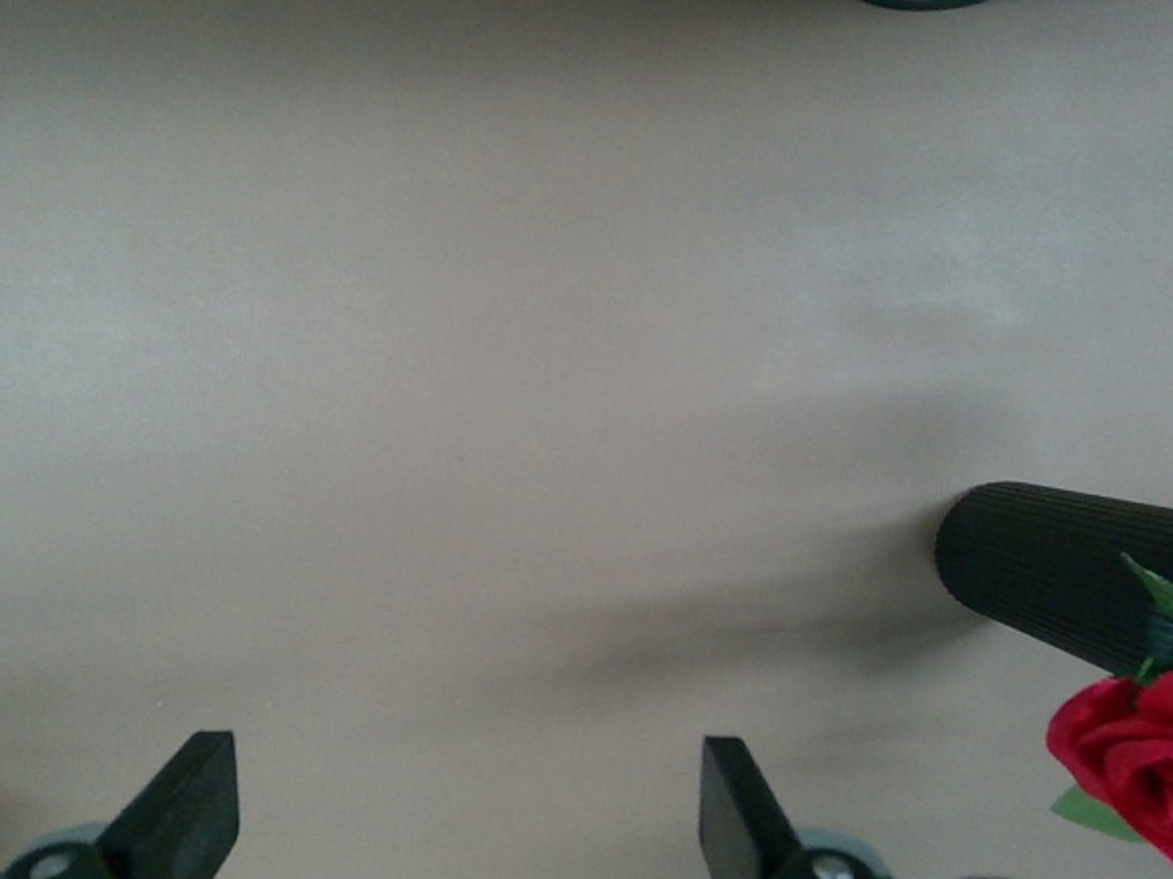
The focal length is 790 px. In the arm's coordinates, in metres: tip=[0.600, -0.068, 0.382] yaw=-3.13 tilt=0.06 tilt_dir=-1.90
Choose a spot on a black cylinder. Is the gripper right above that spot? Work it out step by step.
Black cylinder: at (1028, 554)
Spot straight below the gripper: (496, 520)
Gap right in the picture ≈ 0.315 m
Gap up in the picture ≈ -0.015 m
Picture right, in the arm's axes = (cos(yaw), sin(yaw)) = (cos(-3.13), sin(-3.13)) = (-1.000, -0.012)
Picture up, in the arm's axes = (-sin(yaw), cos(yaw)) = (0.012, -1.000)
Move = gap right · picture right + gap up · picture up = 0.315 · (-1.000, -0.012) + (-0.015) · (0.012, -1.000) = (-0.315, 0.011) m
Target = tip + move = (0.600, -0.068) + (-0.315, 0.011) = (0.285, -0.057) m
Length of the move = √((-0.315)² + 0.011²) = 0.315 m
Lined up (within 0.02 m)? 0.315 ≥ 0.02, so no
